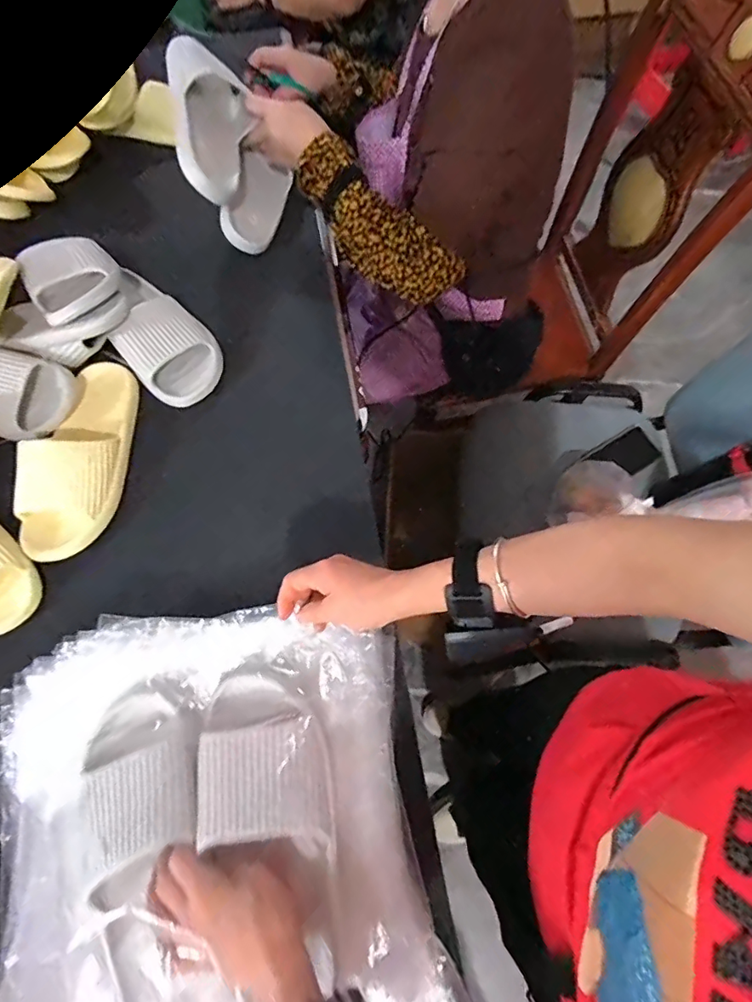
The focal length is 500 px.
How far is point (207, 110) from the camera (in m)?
0.63
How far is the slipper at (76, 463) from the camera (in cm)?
60.7
